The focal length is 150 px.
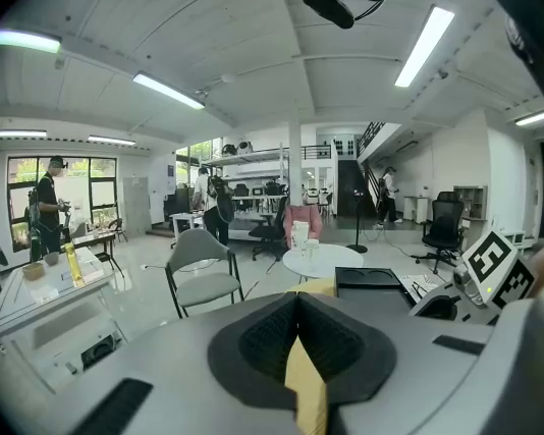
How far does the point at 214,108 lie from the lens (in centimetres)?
269.8

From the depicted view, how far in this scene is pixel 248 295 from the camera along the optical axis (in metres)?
1.637

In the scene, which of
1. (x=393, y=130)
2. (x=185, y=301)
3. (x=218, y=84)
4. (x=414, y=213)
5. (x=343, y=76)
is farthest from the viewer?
(x=414, y=213)

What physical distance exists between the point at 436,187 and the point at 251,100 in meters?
4.741

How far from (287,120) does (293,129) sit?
25.9cm

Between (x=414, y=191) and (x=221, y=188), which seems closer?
(x=221, y=188)

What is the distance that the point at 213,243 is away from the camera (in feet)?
4.211

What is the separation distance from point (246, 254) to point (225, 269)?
57.7cm

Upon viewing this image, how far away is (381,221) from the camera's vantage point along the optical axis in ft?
11.494

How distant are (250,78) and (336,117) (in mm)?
1795

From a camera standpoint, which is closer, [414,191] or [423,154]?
[423,154]

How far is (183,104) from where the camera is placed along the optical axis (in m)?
2.405

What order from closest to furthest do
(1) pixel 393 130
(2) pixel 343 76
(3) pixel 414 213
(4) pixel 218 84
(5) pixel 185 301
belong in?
(5) pixel 185 301 → (2) pixel 343 76 → (4) pixel 218 84 → (1) pixel 393 130 → (3) pixel 414 213

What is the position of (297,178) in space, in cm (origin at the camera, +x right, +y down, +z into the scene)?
(52.4, -80.0, 307.7)

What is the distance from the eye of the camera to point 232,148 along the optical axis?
3337mm

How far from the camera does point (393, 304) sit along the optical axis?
0.305m

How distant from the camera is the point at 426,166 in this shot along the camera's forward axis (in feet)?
9.406

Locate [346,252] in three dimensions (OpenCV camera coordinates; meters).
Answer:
(0.509, 0.243, 0.966)

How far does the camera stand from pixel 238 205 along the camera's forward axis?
16.133 ft

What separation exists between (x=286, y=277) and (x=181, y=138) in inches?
179.59

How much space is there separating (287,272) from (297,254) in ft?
3.868

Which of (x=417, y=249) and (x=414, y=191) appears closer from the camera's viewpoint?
(x=417, y=249)

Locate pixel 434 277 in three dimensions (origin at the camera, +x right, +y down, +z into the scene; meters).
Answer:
(2.041, 0.803, 1.256)
